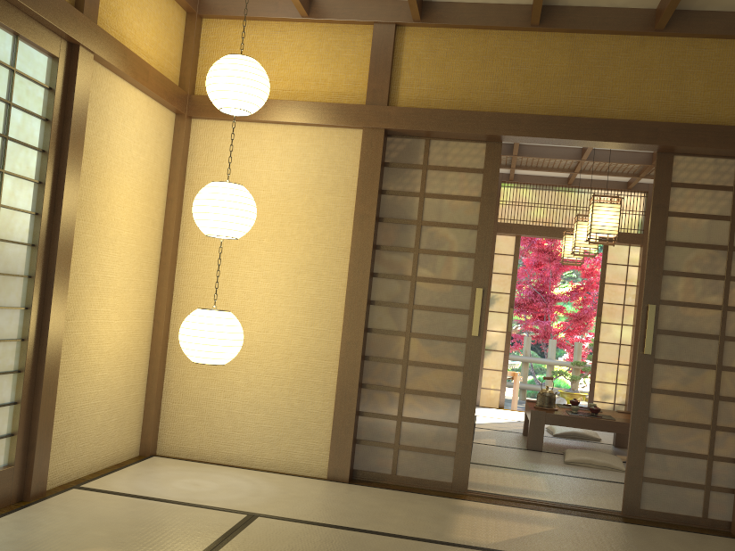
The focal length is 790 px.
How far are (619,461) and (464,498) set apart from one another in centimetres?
216

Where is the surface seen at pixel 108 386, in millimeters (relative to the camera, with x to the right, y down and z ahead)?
(-1508, 646, 4562)

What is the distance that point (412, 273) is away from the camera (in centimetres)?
509

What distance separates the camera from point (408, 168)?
513 centimetres

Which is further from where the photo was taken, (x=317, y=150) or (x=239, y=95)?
(x=317, y=150)

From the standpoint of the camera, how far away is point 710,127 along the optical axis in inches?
184

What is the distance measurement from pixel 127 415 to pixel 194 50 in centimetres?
239

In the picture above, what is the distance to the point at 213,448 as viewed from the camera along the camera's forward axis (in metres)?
5.09

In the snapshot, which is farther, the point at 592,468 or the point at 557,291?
the point at 557,291

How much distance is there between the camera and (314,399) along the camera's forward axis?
16.4 feet

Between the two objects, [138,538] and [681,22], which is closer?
[138,538]

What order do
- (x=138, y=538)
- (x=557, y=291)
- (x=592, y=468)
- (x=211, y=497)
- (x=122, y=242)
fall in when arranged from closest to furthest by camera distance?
(x=138, y=538), (x=211, y=497), (x=122, y=242), (x=592, y=468), (x=557, y=291)

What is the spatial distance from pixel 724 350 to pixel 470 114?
209cm

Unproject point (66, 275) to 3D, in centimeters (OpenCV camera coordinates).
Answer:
(-150, 0, 391)

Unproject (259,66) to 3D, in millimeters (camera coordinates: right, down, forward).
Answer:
(-604, -1164, 4423)

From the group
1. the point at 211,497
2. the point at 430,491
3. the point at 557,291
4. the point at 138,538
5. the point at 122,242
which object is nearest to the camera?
the point at 138,538

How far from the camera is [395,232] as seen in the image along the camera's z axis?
5122 mm

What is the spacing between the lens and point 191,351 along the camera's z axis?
4.30 meters

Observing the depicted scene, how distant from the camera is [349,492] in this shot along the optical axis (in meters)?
4.61

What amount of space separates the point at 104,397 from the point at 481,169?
268 cm

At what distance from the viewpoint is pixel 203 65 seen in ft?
17.2

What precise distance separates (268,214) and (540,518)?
2494 mm

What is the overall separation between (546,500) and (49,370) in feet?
10.0
